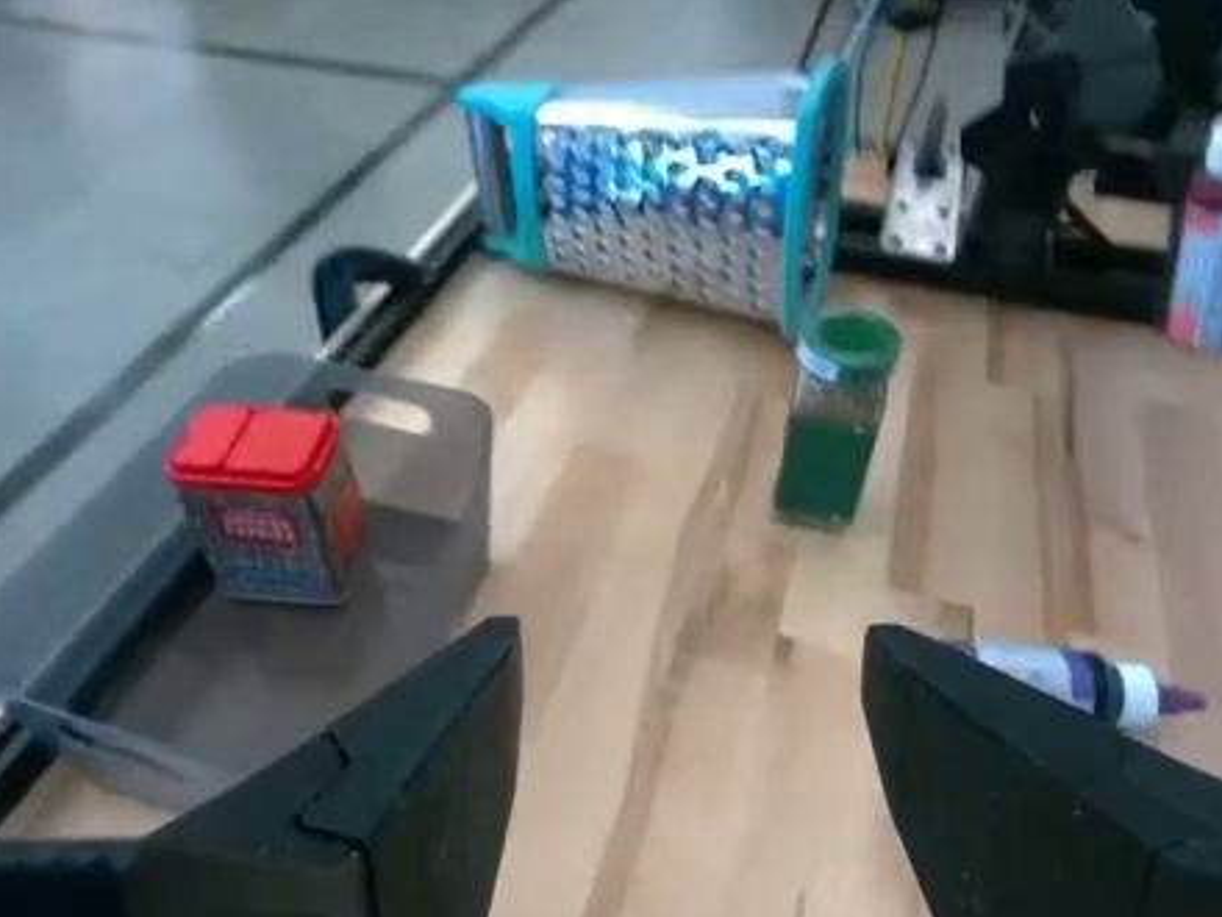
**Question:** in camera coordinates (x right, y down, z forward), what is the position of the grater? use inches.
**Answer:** (1.0, -7.4, 20.9)

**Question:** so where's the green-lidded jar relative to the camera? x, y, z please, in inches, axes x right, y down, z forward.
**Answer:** (4.1, -2.7, 15.7)

